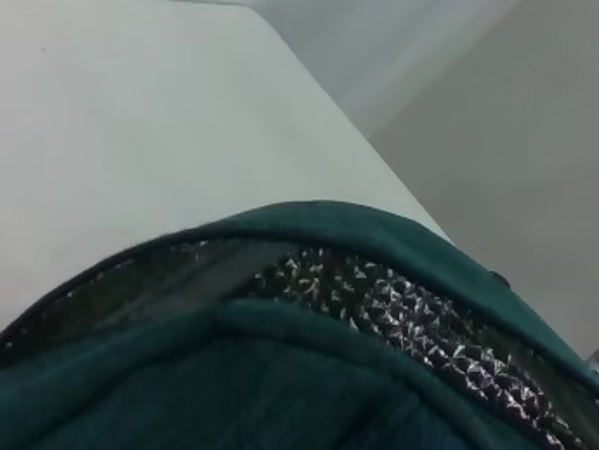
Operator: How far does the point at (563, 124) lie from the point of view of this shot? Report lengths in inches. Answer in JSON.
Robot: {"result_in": 65.8}
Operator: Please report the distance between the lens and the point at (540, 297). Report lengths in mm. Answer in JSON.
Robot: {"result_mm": 1761}
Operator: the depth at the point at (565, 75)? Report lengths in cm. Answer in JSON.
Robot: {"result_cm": 164.9}
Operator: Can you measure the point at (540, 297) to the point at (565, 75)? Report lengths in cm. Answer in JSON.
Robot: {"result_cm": 37.3}
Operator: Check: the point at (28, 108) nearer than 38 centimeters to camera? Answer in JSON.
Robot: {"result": false}
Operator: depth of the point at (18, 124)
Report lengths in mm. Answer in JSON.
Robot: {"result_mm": 512}
